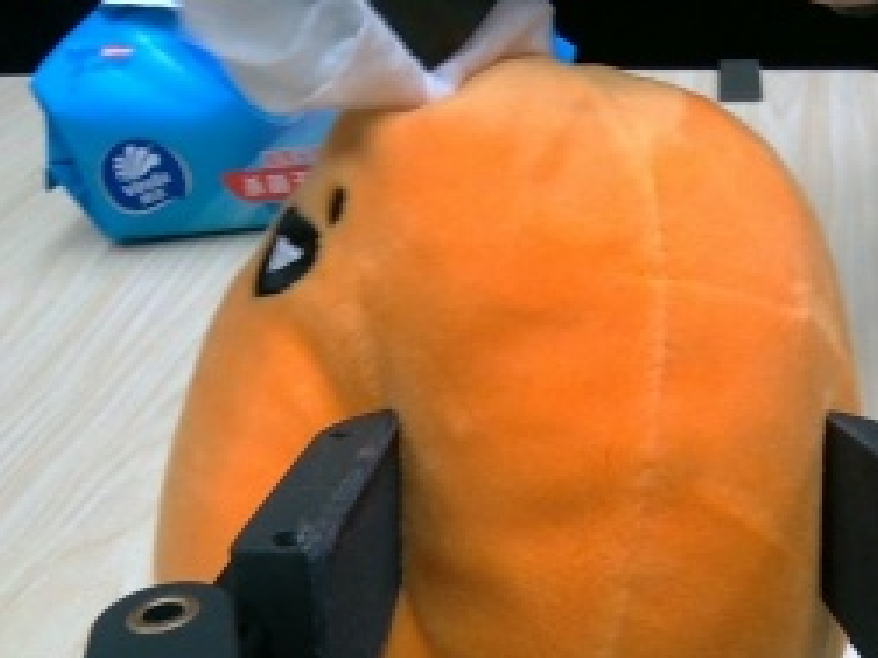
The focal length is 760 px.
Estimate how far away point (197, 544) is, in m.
0.095
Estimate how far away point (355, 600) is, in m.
0.072
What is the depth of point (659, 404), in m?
0.078
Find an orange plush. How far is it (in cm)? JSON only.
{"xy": [536, 432], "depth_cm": 7.8}
